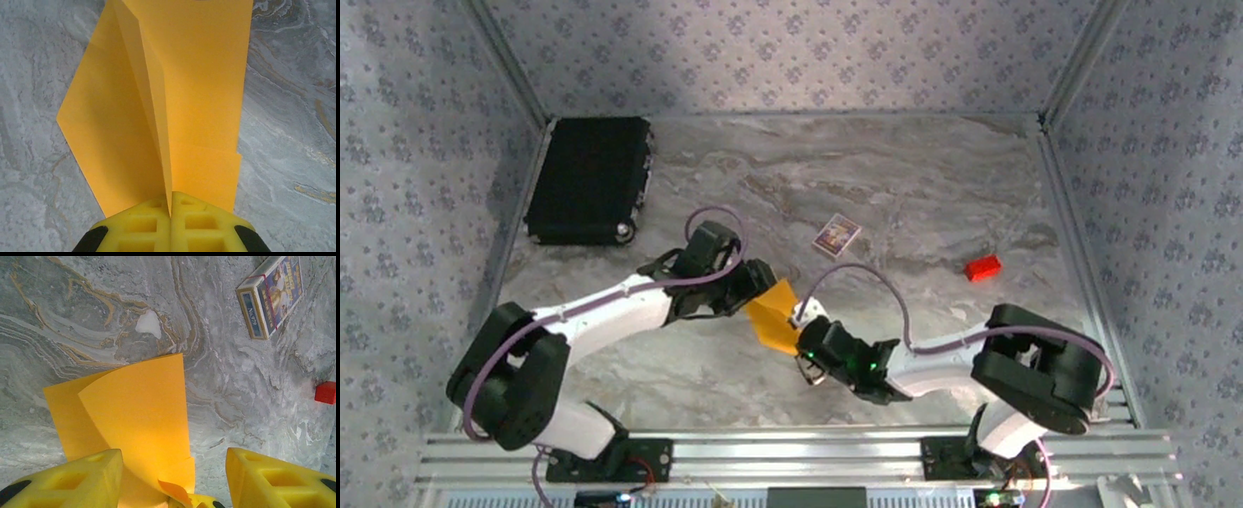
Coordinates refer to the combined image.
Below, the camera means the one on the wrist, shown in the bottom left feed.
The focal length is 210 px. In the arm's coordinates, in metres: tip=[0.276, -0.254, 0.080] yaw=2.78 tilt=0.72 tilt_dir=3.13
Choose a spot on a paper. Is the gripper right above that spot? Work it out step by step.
Paper: pixel (136, 413)
Going straight down, the gripper lands at: (115, 418)
Gap right in the image ≈ 0.017 m
Gap up in the image ≈ -0.001 m
Image right, in the arm's axes = (cos(yaw), sin(yaw)) = (cos(2.78), sin(2.78)) = (-0.935, 0.354)
Image up, in the arm's axes = (-sin(yaw), cos(yaw)) = (-0.354, -0.935)
Move = gap right × image right + gap up × image up = 0.017 × (-0.935, 0.354) + (-0.001) × (-0.354, -0.935) = (-0.016, 0.007) m
Target = tip + move = (0.276, -0.254) + (-0.016, 0.007) = (0.260, -0.247) m
Distance to move = √((-0.016)² + 0.007²) = 0.017 m
Lined up (within 0.02 m)? 0.017 < 0.02, so yes
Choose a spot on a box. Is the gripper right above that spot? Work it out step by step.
Box: pixel (273, 296)
Going straight down, the gripper lands at: (115, 418)
Gap right in the image ≈ 0.159 m
Gap up in the image ≈ 0.092 m
Image right, in the arm's axes = (cos(yaw), sin(yaw)) = (cos(2.78), sin(2.78)) = (-0.935, 0.354)
Image up, in the arm's axes = (-sin(yaw), cos(yaw)) = (-0.354, -0.935)
Move = gap right × image right + gap up × image up = 0.159 × (-0.935, 0.354) + 0.092 × (-0.354, -0.935) = (-0.181, -0.030) m
Target = tip + move = (0.276, -0.254) + (-0.181, -0.030) = (0.095, -0.284) m
Distance to move = √((-0.181)² + (-0.030)²) = 0.183 m
Lined up (within 0.02 m)? 0.183 ≥ 0.02, so no
